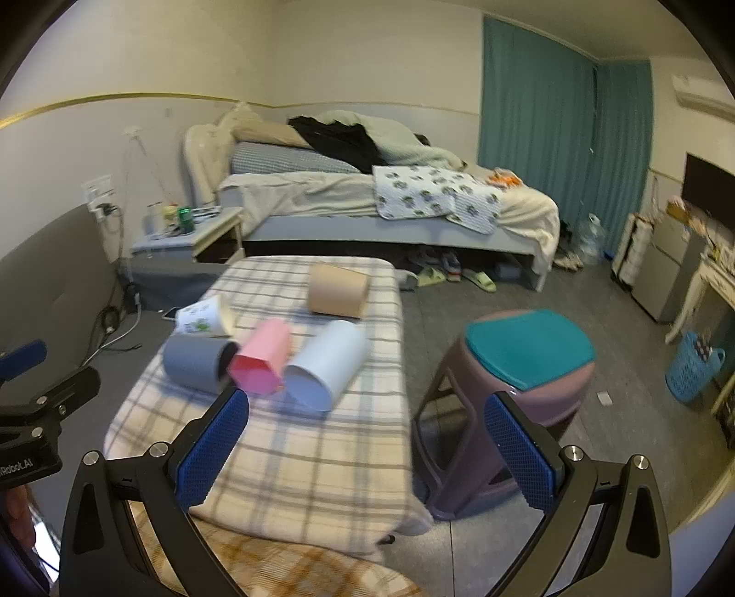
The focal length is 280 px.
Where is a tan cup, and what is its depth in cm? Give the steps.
Pixel: (338, 291)
Edge pixels: (309, 286), (367, 295)
Size in the image = √((367 - 309)² + (295 - 286)²) = 59 px
Real size ≈ 9.1 cm
Depth = focal length × real size / size in the image = 280 × 9.1 / 59 = 43.2 cm
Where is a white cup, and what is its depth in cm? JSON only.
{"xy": [317, 376], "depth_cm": 28.2}
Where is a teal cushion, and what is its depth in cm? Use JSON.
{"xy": [532, 349], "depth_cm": 47.9}
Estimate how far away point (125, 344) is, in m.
0.647
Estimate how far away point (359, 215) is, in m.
1.389
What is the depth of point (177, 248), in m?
0.928
